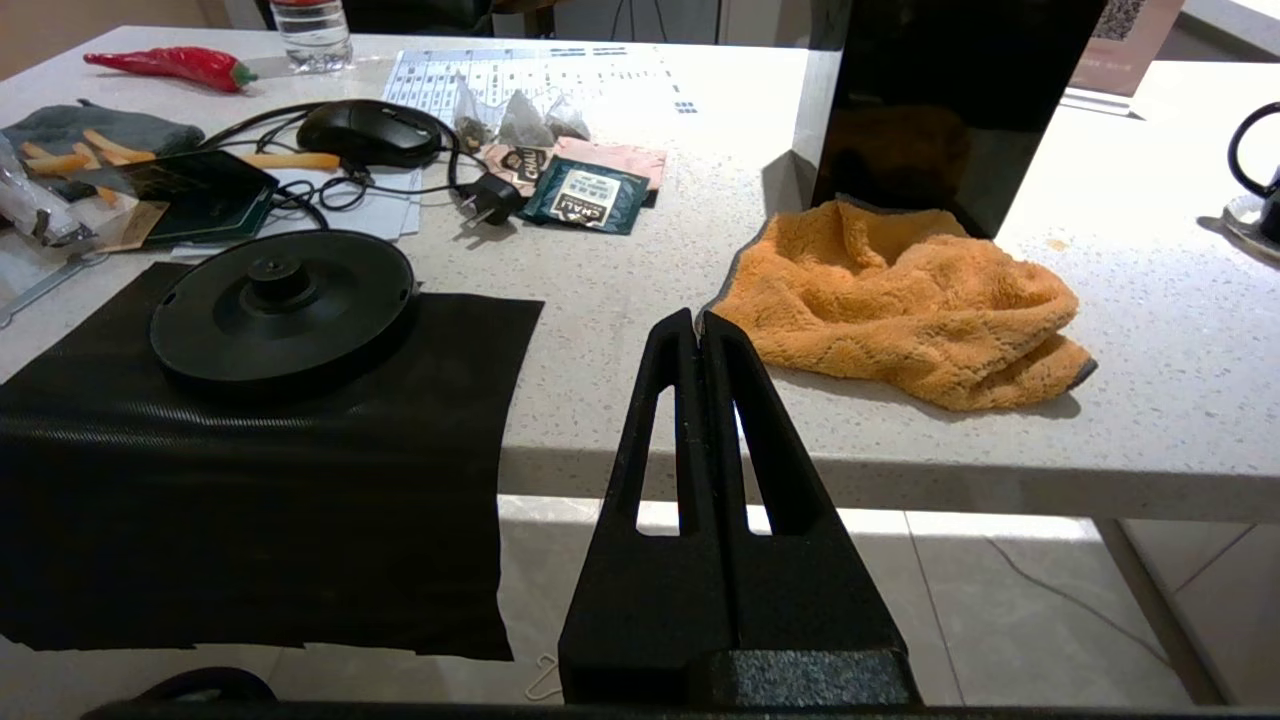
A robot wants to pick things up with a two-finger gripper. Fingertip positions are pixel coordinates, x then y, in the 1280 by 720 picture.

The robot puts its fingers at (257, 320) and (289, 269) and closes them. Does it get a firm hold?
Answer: Yes

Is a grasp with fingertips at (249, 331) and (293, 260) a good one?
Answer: Yes

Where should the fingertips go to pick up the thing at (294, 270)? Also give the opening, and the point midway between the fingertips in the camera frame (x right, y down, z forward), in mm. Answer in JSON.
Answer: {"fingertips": [[212, 318], [343, 273]], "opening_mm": 68, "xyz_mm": [-192, -43, 354]}

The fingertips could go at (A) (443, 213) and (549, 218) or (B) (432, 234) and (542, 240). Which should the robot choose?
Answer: A

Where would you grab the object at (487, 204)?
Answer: [[438, 213], [555, 214]]

